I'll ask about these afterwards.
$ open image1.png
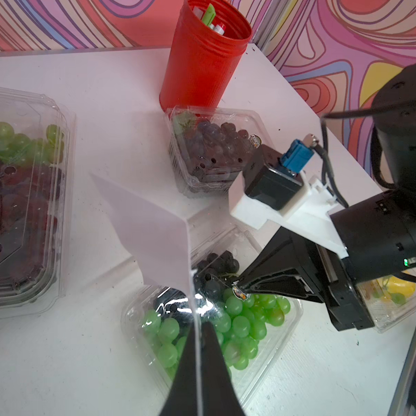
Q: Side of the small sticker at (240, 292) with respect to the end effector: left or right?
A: right
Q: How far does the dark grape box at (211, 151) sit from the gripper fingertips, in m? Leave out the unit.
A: 0.26
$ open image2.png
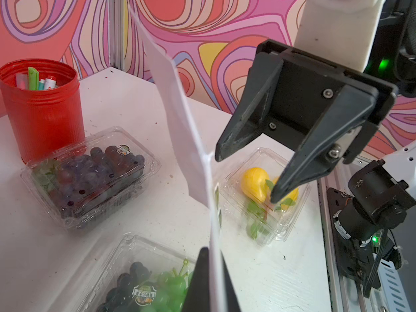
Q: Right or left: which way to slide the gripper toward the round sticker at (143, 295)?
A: left
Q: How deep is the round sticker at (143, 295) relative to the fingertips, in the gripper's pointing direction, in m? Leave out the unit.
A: 0.08
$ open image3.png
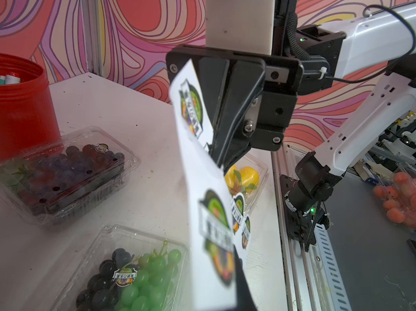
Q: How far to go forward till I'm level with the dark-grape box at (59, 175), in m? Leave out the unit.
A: 0.17
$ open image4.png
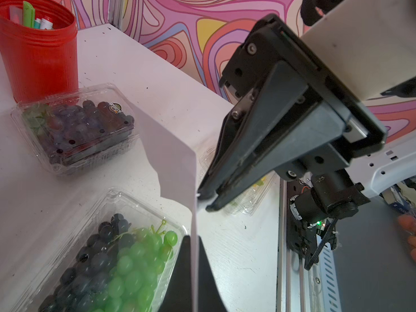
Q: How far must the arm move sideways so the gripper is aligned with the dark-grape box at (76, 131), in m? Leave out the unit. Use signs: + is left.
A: 0.17
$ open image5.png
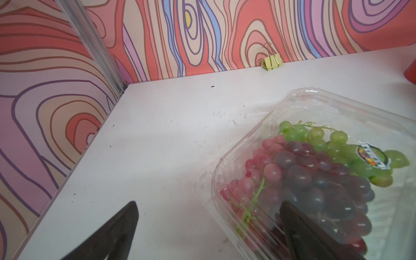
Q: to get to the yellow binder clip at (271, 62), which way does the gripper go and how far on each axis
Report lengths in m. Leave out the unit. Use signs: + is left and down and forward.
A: (-0.17, -0.06, 0.38)
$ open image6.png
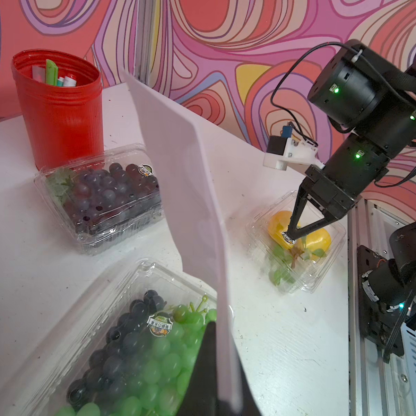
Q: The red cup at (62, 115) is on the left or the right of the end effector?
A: left
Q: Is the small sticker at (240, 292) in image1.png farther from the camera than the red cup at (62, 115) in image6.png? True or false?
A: false
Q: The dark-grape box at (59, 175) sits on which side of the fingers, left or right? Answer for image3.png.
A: left
